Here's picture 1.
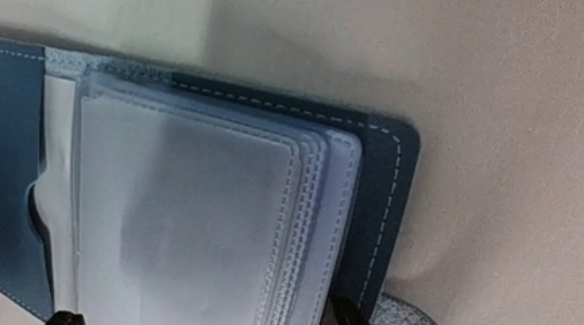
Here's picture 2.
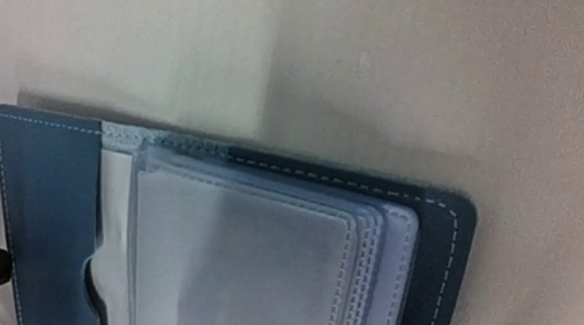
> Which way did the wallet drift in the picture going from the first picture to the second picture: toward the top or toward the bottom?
Toward the bottom.
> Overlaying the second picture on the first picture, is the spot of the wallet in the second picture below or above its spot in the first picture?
Below.
